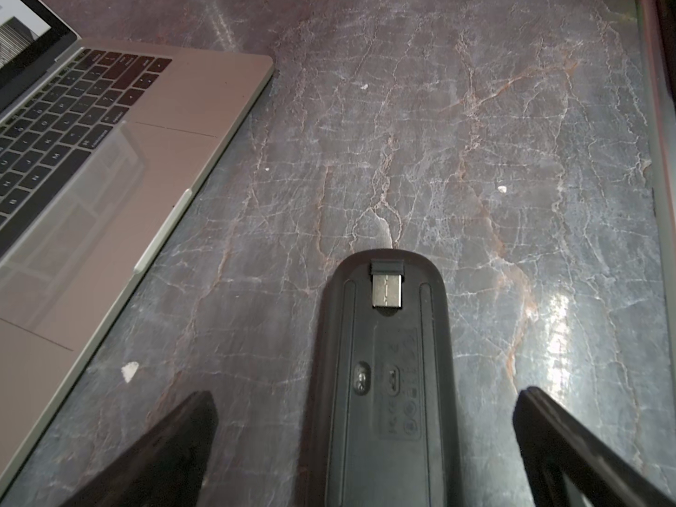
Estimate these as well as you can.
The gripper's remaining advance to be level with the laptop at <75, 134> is 17 cm.
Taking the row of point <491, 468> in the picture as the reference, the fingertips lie above it.
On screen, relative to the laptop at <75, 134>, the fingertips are lower.
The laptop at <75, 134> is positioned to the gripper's left.
